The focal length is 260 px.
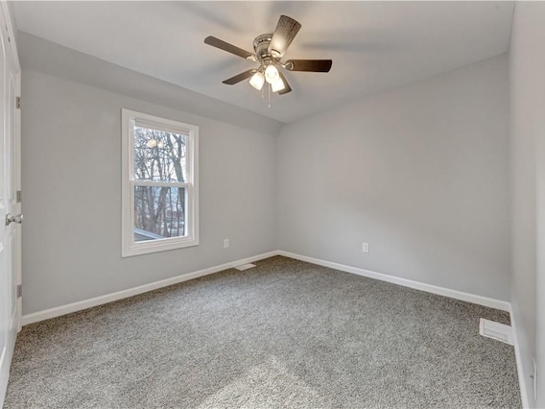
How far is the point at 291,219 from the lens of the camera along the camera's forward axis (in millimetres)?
4415

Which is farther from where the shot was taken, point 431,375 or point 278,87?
point 278,87

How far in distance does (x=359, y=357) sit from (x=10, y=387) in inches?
84.9

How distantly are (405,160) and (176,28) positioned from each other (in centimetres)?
271

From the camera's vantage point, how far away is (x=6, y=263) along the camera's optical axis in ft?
5.33

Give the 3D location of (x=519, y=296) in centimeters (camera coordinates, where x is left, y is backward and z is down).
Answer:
(-170, -169, 63)

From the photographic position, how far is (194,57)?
2.45 meters

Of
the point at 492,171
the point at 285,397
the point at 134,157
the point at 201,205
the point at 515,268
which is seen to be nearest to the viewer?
the point at 285,397

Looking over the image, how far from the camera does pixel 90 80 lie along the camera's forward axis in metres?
2.57

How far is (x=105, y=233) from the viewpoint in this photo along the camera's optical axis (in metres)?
2.76

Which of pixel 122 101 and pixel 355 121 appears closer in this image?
pixel 122 101

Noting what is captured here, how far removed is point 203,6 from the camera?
185 cm

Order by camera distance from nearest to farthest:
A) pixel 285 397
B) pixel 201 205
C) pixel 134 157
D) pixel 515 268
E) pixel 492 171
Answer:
pixel 285 397 < pixel 515 268 < pixel 492 171 < pixel 134 157 < pixel 201 205

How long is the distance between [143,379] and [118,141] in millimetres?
2303

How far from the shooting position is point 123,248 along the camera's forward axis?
2879mm

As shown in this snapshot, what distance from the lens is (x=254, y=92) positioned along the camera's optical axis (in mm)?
3255

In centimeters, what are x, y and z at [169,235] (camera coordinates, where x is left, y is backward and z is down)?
(132, -337, 40)

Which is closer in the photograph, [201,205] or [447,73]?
[447,73]

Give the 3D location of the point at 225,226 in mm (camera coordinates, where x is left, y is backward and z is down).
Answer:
(692, -3909, 328)

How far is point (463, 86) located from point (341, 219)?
2.08 m

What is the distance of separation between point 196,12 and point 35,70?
5.18 ft

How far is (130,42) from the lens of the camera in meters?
2.23

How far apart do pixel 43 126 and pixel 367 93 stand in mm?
3461
